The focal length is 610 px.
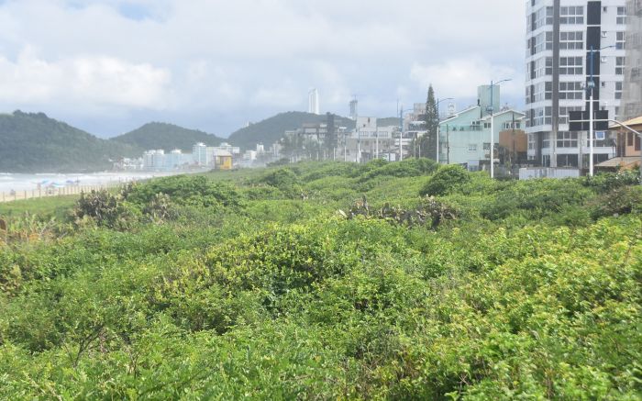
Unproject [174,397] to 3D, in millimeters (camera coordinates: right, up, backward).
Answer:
(-1333, -1796, -5539)

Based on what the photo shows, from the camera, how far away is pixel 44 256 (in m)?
14.2

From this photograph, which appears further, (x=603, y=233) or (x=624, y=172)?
(x=624, y=172)

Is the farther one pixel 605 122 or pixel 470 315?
pixel 605 122

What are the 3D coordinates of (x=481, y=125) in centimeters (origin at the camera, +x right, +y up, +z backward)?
(1825, 853, -6894)

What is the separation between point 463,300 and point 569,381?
10.4 feet

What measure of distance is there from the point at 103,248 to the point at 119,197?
39.4 ft

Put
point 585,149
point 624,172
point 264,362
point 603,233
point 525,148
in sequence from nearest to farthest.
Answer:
point 264,362 → point 603,233 → point 624,172 → point 585,149 → point 525,148

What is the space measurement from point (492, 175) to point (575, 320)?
1339 inches

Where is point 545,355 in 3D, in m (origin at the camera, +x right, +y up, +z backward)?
(2.00, -1.38, -5.43)

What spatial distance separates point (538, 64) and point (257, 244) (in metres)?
52.6

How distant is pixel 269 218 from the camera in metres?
22.3

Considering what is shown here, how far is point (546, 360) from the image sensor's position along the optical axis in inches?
211

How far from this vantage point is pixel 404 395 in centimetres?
596

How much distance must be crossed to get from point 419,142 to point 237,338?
73718mm

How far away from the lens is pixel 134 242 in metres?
15.3

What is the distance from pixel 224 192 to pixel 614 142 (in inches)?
1385

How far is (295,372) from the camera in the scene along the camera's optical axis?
5969 mm

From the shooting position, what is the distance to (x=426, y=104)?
77.1m

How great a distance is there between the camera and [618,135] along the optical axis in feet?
138

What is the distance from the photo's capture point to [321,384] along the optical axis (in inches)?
230

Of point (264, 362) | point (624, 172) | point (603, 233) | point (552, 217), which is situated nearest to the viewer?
point (264, 362)

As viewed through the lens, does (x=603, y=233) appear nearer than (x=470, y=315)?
No
